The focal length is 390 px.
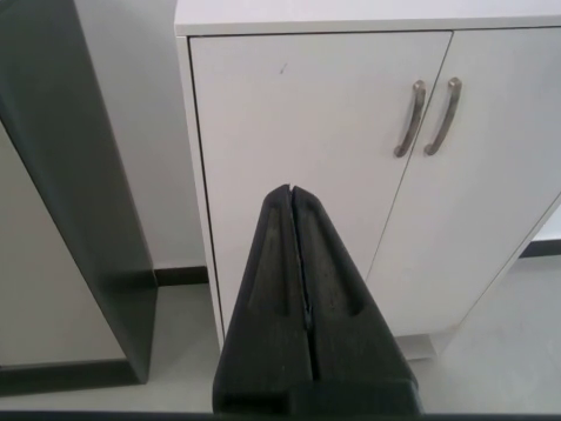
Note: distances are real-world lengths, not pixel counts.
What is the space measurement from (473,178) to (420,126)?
0.449 ft

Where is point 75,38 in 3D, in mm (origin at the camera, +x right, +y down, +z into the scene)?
(-299, -252, 542)

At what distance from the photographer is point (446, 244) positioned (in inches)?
25.84

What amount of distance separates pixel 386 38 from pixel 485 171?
265 millimetres

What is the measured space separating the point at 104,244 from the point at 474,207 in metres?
0.596

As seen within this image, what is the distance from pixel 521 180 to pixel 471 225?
0.324ft

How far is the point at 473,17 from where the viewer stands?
39.7 centimetres

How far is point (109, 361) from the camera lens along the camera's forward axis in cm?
74.0

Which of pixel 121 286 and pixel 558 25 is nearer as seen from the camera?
pixel 558 25

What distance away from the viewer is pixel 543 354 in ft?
3.189

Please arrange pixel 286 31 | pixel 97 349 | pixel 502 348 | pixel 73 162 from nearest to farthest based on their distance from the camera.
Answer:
pixel 286 31, pixel 73 162, pixel 97 349, pixel 502 348

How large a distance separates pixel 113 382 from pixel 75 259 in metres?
0.444

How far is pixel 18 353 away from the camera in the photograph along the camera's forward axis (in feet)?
2.225

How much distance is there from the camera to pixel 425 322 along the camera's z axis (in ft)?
2.772

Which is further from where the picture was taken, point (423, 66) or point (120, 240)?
point (120, 240)

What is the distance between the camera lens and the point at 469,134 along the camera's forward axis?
0.502 metres

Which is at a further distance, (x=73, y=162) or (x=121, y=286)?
(x=121, y=286)

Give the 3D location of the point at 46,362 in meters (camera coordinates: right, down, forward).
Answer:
(-0.458, 0.298, 0.714)

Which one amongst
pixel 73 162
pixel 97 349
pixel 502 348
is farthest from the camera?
pixel 502 348

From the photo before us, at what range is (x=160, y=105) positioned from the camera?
669 mm

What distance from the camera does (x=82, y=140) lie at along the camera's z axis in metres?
0.552

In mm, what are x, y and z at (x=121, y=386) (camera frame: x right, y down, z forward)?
(-363, 401, 844)

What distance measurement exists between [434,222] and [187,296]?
0.657 meters
